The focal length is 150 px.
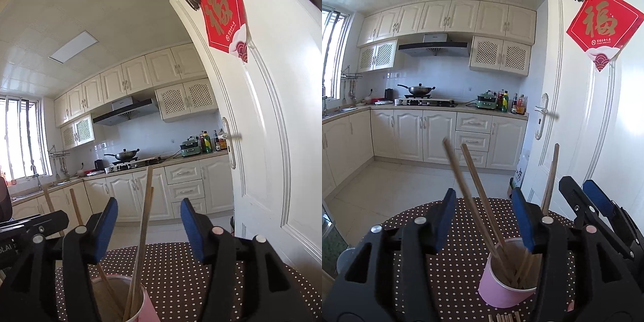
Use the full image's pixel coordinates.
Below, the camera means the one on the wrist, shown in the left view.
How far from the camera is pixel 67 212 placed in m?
1.522

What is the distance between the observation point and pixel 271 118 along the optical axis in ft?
1.054

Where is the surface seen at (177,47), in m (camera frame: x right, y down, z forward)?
(0.258, -1.509, 1.637)

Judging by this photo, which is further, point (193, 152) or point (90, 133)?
point (90, 133)

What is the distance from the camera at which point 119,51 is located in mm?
1569

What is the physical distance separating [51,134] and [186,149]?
84.06 inches

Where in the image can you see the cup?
(142, 304)

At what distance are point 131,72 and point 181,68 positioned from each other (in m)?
0.672

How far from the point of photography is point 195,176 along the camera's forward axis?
164.2 centimetres

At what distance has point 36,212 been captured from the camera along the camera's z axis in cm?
109.8

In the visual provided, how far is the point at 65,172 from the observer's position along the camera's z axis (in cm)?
219.9

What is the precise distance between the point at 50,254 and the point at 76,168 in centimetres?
281.9

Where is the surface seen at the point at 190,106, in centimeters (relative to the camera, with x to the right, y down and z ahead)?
(38.0, -68.3, 181.4)

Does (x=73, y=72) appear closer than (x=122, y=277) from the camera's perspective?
No

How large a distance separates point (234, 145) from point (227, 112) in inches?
5.82

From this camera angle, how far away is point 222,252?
2.47 inches

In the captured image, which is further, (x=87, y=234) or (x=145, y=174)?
(x=145, y=174)

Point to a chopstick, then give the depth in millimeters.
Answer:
[146,218], 149 millimeters

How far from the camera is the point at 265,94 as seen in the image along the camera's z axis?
1.022 feet
